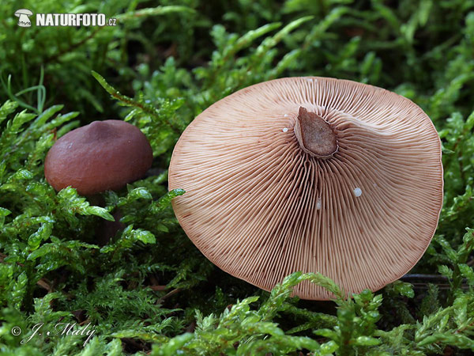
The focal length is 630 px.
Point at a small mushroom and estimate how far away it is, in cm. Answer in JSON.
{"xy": [311, 183], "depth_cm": 15.8}
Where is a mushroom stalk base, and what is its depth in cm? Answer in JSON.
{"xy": [315, 134], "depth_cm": 15.8}
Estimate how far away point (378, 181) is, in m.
0.162
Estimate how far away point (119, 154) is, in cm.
16.8
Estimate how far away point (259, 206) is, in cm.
15.9
